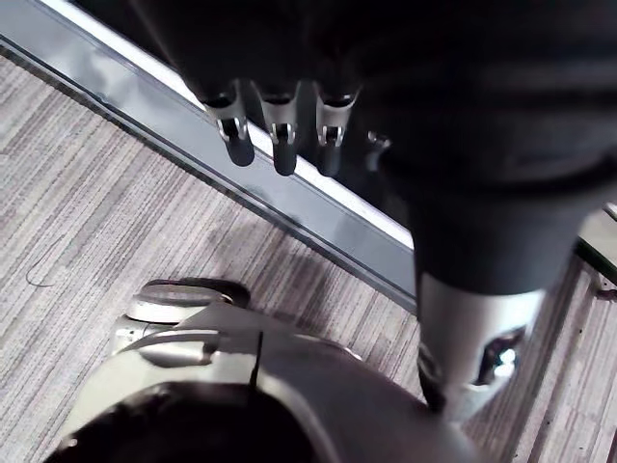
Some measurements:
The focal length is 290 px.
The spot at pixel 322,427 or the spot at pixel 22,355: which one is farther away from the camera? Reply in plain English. The more distant is the spot at pixel 22,355.
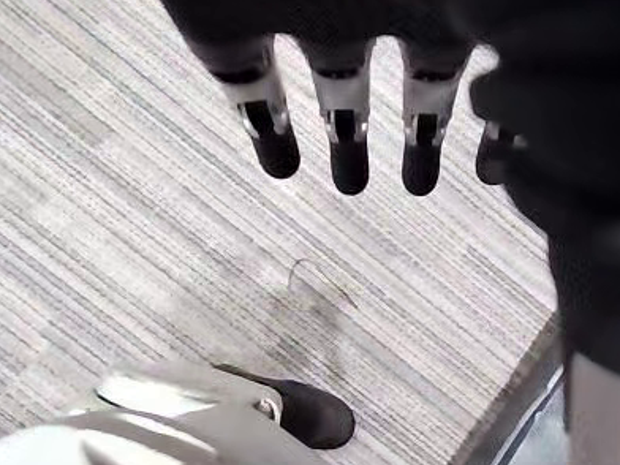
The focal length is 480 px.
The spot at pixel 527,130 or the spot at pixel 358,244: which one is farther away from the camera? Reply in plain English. The more distant is the spot at pixel 358,244.
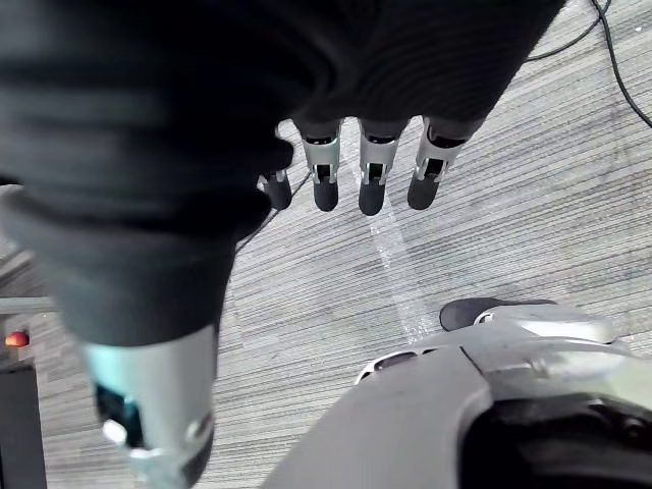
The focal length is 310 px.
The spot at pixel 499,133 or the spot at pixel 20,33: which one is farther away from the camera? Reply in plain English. The more distant is the spot at pixel 499,133.
